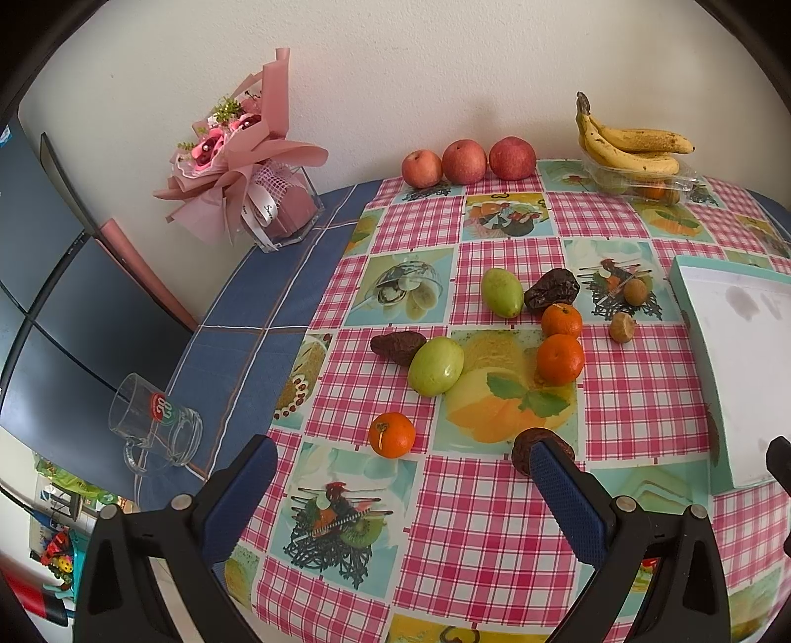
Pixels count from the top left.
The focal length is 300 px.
> which one is more distant the small green fruit at pixel (x=435, y=369) or the pink bouquet
The pink bouquet
> Teleop here, how wide is the small green fruit at pixel (x=435, y=369) so I can set the jaws?
About 3.8 cm
> will need to grip the small orange fruit at pixel (x=391, y=434), how wide is it
About 3.5 cm
> What's the distance to the small orange fruit at pixel (x=391, y=434) from the camera position?
About 21.6 cm
